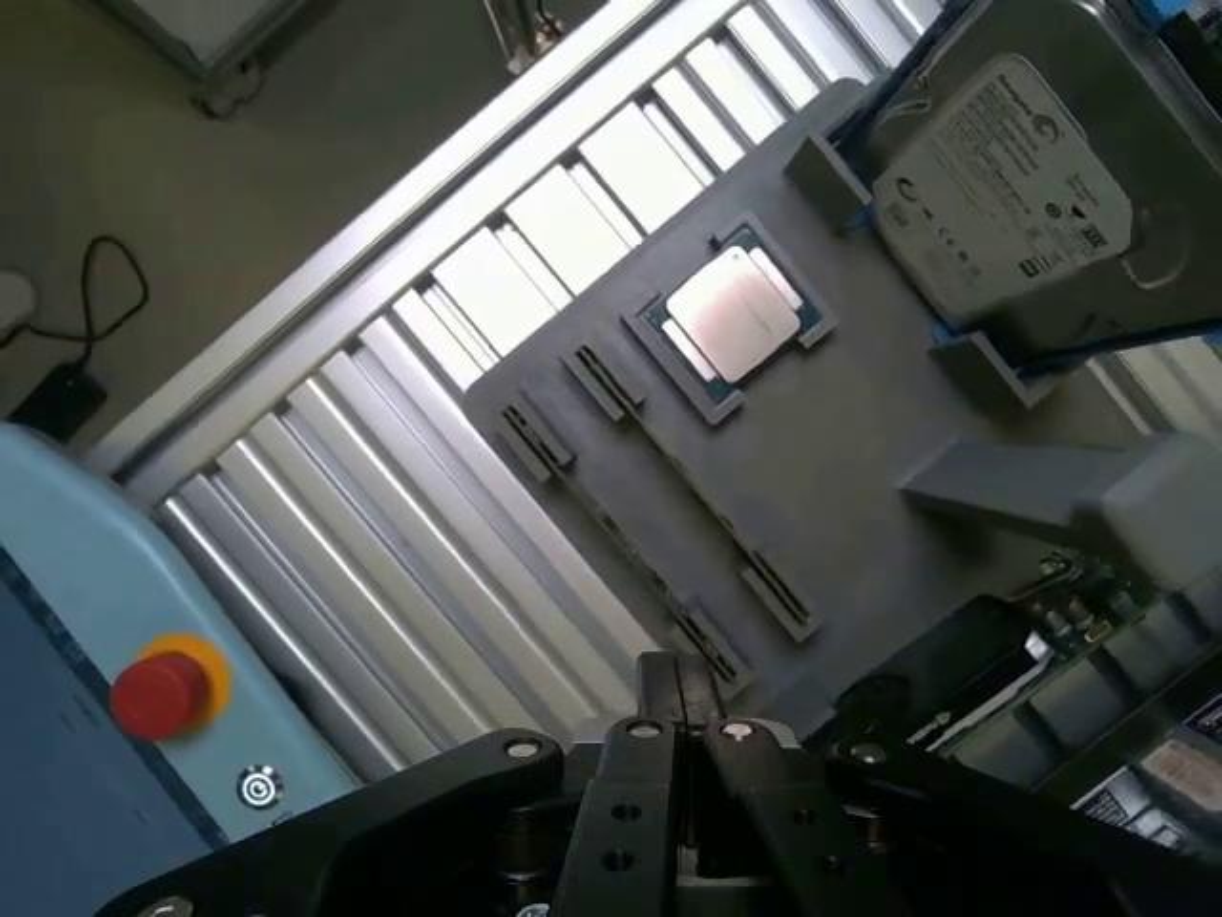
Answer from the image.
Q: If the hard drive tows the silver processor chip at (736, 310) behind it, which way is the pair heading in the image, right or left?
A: right
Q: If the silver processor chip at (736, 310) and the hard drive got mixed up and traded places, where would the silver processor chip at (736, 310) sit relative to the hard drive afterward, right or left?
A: right
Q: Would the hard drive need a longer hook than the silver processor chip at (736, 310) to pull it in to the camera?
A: no
